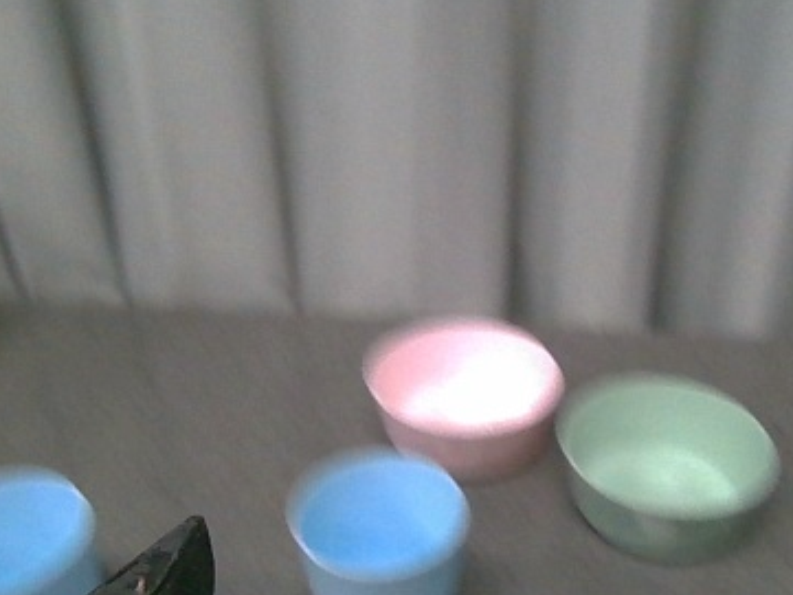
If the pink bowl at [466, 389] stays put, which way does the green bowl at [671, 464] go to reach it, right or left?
Left
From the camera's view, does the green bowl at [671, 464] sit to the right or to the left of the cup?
Right
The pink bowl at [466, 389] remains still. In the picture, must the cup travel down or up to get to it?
Up
